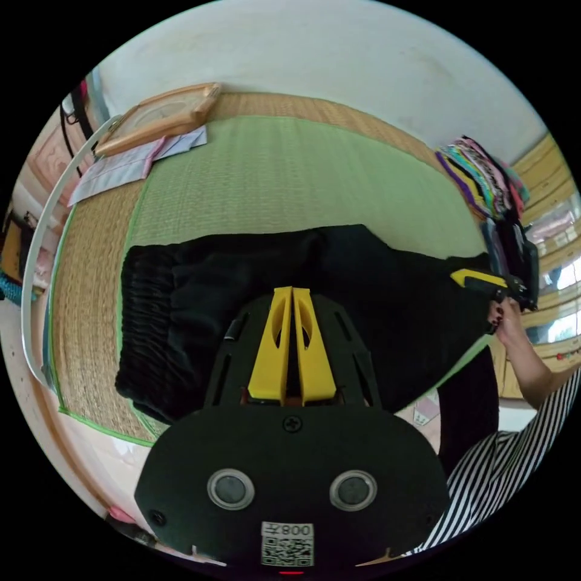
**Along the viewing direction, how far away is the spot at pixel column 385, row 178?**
47.0 cm

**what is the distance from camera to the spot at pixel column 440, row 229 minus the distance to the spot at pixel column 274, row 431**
41.2 cm

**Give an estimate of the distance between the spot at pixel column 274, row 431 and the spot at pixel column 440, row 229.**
74.6 cm

